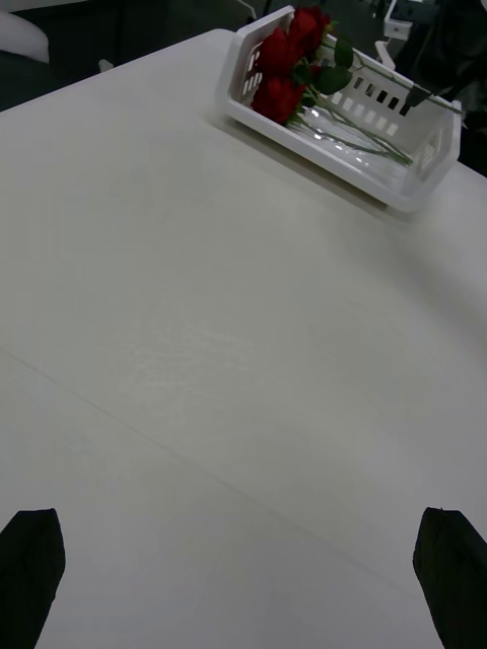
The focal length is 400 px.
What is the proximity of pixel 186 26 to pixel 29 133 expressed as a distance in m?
2.861

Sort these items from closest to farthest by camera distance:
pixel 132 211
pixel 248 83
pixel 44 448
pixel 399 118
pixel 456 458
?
1. pixel 44 448
2. pixel 456 458
3. pixel 132 211
4. pixel 248 83
5. pixel 399 118

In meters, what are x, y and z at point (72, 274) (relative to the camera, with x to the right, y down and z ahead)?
(-0.163, -0.049, 0.383)

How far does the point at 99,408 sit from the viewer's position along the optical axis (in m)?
0.319

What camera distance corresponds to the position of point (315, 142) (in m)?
0.691

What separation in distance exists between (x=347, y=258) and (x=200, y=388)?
0.296 meters

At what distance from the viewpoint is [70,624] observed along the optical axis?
0.783 ft

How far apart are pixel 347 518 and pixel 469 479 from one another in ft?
0.504

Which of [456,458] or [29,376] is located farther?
[456,458]

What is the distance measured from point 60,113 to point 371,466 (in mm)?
569

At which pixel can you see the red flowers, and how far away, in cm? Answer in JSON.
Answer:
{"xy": [290, 63], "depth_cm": 61.4}

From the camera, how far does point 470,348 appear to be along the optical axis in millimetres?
515

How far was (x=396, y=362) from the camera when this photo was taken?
456mm

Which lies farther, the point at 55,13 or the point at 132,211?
the point at 55,13

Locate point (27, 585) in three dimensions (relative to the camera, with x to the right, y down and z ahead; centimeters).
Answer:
(-4.7, 5.8, 8.7)

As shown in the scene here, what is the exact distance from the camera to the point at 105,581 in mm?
256

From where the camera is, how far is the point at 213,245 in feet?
1.539

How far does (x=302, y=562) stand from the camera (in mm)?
301
